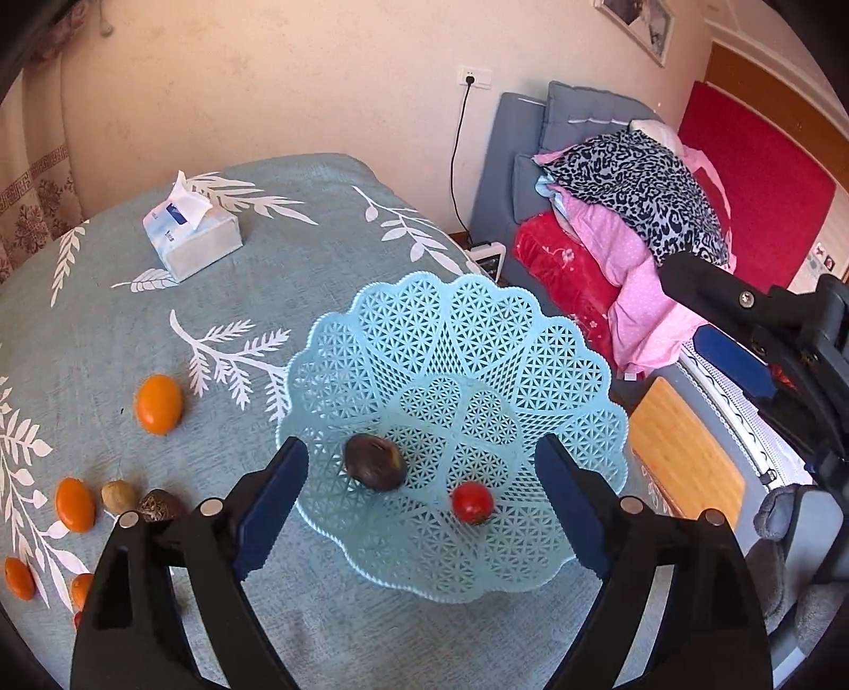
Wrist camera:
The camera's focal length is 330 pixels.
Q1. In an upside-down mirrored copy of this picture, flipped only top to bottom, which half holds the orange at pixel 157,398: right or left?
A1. left

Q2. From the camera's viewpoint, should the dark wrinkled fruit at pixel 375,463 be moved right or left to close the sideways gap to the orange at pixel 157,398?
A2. left

